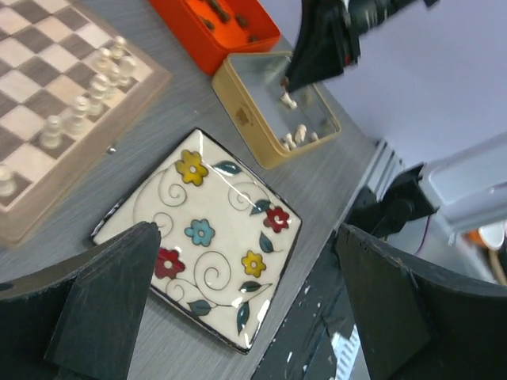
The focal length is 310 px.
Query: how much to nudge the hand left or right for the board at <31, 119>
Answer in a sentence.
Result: It comes to 8.5 inches to the left.
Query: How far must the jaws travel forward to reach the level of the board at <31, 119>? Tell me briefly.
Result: Around 6.7 inches to go.
